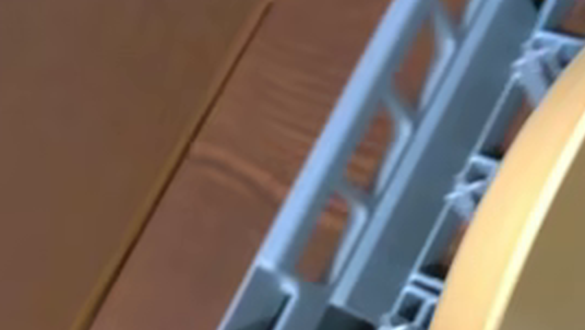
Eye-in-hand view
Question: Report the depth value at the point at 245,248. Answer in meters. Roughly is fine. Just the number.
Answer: 0.40

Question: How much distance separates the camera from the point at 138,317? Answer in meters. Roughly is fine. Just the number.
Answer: 0.42

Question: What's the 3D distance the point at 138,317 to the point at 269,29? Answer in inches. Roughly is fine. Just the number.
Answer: 7

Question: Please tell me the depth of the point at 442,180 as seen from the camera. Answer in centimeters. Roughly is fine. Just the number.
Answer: 31

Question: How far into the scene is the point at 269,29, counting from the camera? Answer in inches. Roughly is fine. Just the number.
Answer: 18

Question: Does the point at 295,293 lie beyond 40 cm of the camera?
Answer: No.

